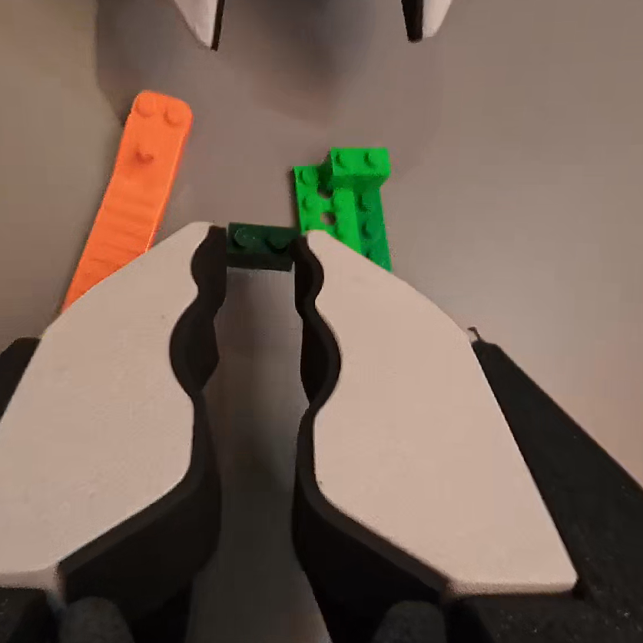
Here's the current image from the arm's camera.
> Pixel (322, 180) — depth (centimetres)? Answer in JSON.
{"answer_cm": 17.0}
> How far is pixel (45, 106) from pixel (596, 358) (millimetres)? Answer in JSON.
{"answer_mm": 168}
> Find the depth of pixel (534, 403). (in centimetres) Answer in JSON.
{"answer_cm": 8.8}
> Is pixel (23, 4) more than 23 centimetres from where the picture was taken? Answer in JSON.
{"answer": false}
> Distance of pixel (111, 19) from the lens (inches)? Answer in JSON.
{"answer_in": 6.7}
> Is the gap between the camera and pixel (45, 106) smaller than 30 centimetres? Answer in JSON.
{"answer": true}
